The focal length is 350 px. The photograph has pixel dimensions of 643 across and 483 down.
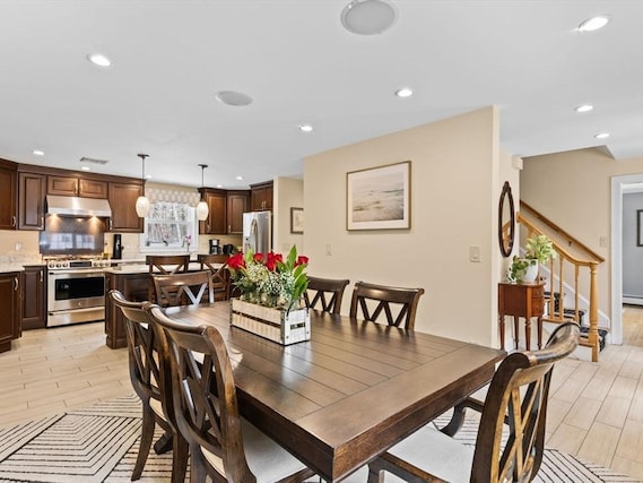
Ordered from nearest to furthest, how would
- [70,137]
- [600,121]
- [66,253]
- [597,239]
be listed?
1. [600,121]
2. [70,137]
3. [597,239]
4. [66,253]

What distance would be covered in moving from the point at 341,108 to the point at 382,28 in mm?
1145

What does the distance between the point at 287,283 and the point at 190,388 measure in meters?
0.65

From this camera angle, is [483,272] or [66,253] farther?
[66,253]

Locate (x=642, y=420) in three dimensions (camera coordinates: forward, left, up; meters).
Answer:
(2.50, -2.30, -1.28)

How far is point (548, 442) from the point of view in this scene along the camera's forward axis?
2229 mm

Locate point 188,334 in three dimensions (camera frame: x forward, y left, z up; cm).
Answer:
(108, 41, -28)

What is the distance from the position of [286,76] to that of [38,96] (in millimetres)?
2023

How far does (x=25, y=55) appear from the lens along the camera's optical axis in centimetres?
220

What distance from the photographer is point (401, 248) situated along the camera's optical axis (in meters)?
3.64

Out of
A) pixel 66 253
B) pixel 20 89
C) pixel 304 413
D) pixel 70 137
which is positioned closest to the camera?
pixel 304 413

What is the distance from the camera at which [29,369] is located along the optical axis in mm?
3479

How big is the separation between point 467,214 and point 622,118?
65.6 inches

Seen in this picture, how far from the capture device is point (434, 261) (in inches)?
132

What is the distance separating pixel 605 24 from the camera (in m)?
1.83

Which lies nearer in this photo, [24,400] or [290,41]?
[290,41]

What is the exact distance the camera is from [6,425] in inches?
95.0

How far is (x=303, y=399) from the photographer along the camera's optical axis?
109 centimetres

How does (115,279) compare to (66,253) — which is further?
(66,253)

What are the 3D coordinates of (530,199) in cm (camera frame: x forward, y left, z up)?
(528, -316, 63)

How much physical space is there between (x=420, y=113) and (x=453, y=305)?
1.76 metres

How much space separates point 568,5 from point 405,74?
3.09 feet

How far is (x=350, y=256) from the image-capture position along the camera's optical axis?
4168 millimetres
